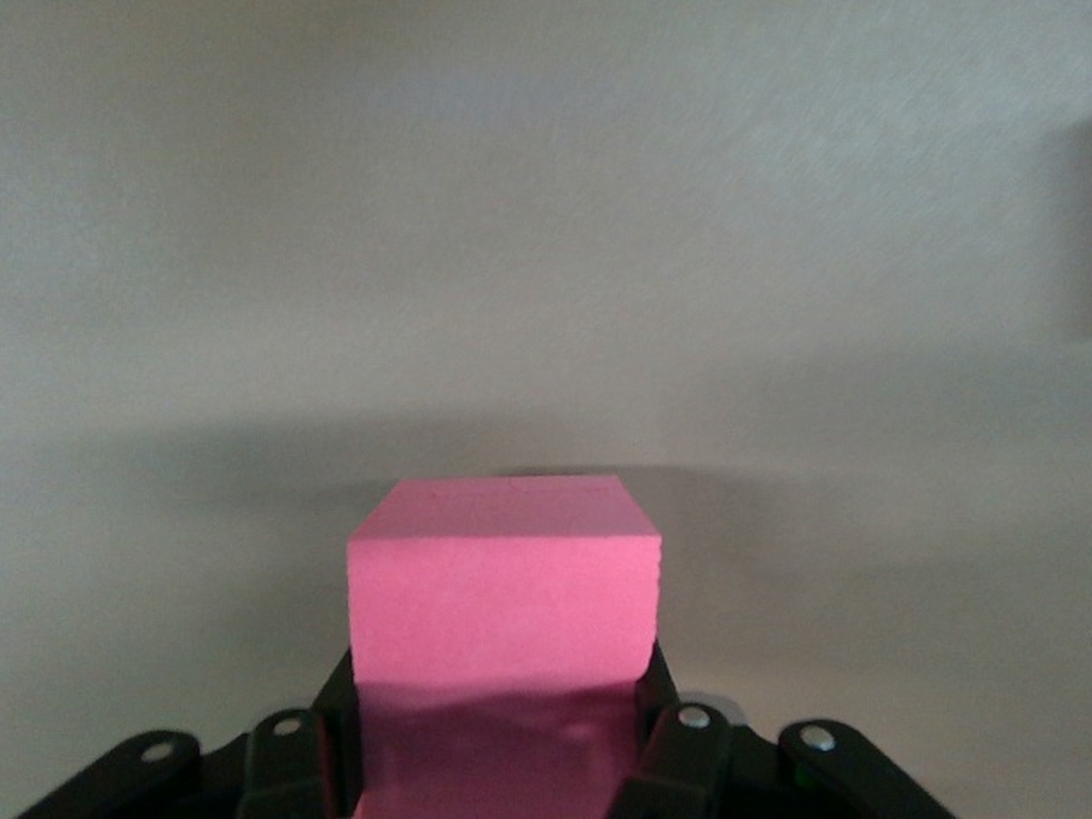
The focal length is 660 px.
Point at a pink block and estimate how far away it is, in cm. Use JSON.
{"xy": [502, 592], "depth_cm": 11.9}
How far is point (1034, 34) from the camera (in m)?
0.18
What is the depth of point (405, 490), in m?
0.16
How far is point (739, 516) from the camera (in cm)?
21.5
